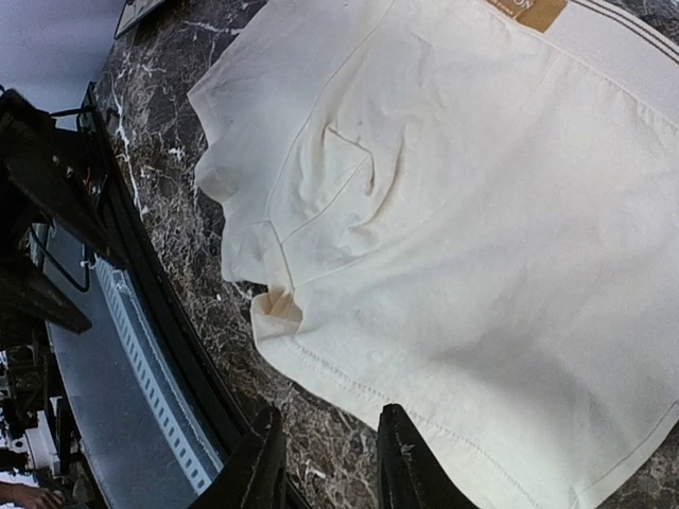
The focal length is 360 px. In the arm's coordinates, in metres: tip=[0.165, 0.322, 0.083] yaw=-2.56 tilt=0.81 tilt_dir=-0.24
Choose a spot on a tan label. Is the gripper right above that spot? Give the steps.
Tan label: pixel (536, 15)
Going straight down, the gripper lands at: (423, 385)
Offset right in the image: about 0.070 m
Offset up in the image: about 0.160 m
Image right, in the arm's axes = (cos(yaw), sin(yaw)) = (cos(-2.56), sin(-2.56)) = (-0.836, -0.549)
Image up, in the arm's axes = (-sin(yaw), cos(yaw)) = (0.549, -0.836)
Move = offset right * image right + offset up * image up = 0.070 * (-0.836, -0.549) + 0.160 * (0.549, -0.836) = (0.029, -0.172) m
Target = tip + move = (0.165, 0.322) + (0.029, -0.172) = (0.194, 0.150) m
Length of the move = sqrt(0.029^2 + (-0.172)^2) = 0.174 m
Lined up (within 0.02 m)? 0.174 >= 0.02, so no
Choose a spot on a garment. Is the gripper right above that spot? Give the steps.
Garment: pixel (444, 186)
Going straight down, the gripper lands at: (423, 385)
Offset right in the image: about 0.013 m
Offset up in the image: about 0.087 m
Image right, in the arm's axes = (cos(yaw), sin(yaw)) = (cos(-2.56), sin(-2.56)) = (-0.836, -0.549)
Image up, in the arm's axes = (-sin(yaw), cos(yaw)) = (0.549, -0.836)
Move = offset right * image right + offset up * image up = 0.013 * (-0.836, -0.549) + 0.087 * (0.549, -0.836) = (0.037, -0.080) m
Target = tip + move = (0.165, 0.322) + (0.037, -0.080) = (0.202, 0.242) m
Length of the move = sqrt(0.037^2 + (-0.080)^2) = 0.088 m
Lined up (within 0.02 m)? 0.088 >= 0.02, so no
